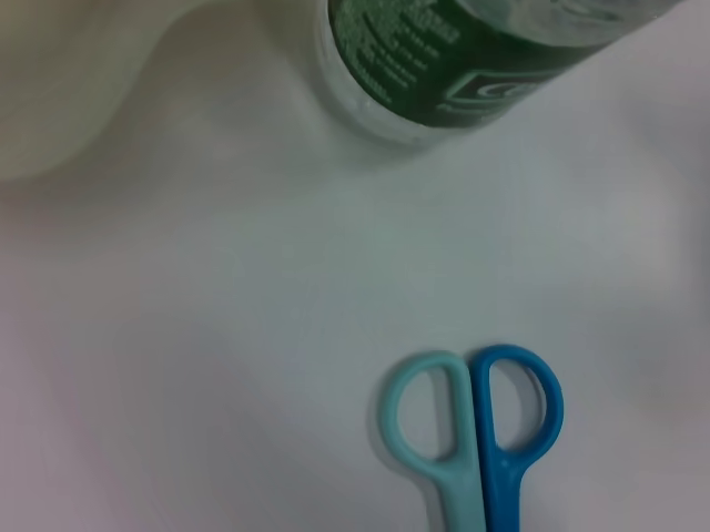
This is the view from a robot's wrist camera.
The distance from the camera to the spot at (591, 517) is 20.5 cm.
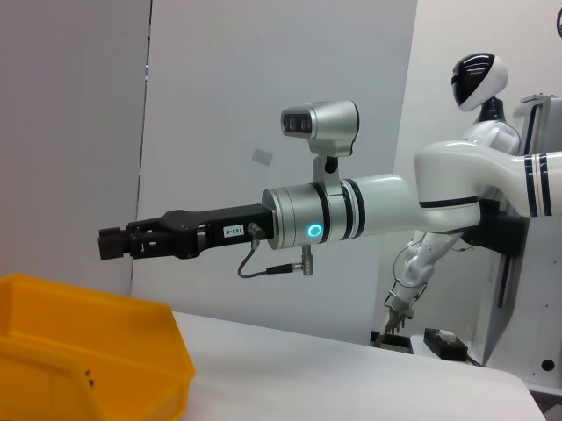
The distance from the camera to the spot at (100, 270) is 79.6 cm.
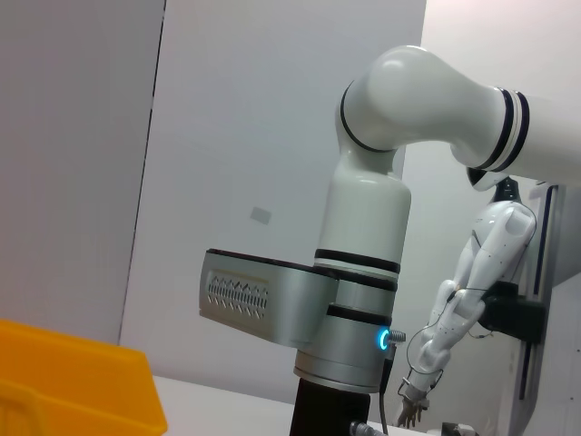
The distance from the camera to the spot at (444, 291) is 214.3 cm.
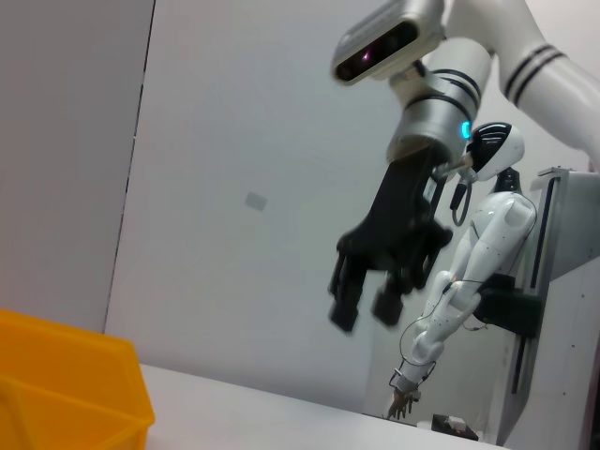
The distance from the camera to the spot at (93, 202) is 78.2 cm.
